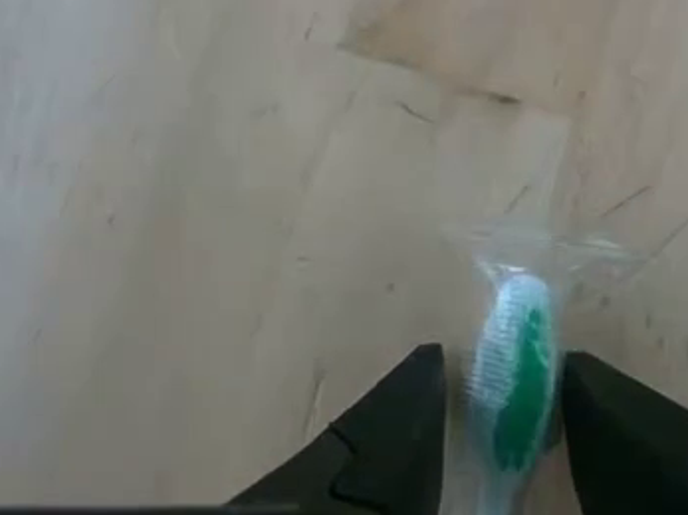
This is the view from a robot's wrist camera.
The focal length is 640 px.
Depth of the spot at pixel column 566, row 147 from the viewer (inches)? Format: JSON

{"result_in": 4.3}

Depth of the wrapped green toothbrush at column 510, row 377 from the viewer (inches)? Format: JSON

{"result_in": 4.0}

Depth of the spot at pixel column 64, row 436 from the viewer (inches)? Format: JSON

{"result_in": 4.5}

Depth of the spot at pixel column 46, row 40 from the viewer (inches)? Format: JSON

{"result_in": 4.7}

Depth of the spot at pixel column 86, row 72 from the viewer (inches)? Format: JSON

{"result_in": 4.7}

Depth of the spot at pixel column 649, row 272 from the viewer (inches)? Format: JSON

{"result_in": 4.2}

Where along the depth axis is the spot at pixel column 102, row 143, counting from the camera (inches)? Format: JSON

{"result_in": 4.7}

